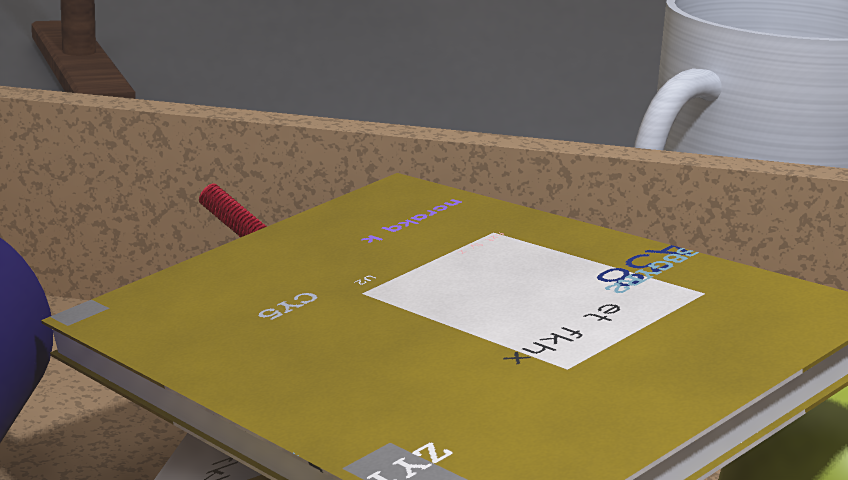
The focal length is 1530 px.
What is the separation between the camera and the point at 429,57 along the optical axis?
36.16 inches

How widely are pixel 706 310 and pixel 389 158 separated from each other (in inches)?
7.26

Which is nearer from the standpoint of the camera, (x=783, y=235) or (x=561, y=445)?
(x=561, y=445)

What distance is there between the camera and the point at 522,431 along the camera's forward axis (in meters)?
0.31

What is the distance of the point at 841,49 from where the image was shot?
51.2 cm

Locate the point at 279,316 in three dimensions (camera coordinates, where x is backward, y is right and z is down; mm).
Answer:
(-377, -36, 19)

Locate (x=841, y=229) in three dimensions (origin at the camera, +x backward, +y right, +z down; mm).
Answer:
(-488, 133, -3)

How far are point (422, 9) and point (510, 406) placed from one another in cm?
75.3

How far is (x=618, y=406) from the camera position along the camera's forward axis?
310 millimetres

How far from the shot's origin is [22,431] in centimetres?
45.4

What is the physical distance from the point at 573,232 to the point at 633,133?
39.8 centimetres

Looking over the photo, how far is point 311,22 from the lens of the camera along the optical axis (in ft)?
3.25

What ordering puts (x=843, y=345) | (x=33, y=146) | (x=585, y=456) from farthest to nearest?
(x=33, y=146), (x=843, y=345), (x=585, y=456)

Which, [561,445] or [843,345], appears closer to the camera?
[561,445]

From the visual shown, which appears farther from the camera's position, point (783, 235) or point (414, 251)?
point (783, 235)

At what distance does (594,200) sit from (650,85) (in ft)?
1.30

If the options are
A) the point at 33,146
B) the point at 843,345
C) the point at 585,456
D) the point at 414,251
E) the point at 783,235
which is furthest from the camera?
the point at 33,146

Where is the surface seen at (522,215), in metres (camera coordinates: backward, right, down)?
(-0.416, 0.027, -0.007)

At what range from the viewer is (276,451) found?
0.32 meters

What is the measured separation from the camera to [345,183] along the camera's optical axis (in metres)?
0.51

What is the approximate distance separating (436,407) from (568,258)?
0.08m

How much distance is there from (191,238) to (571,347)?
22.5cm

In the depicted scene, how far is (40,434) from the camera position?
1.485 feet
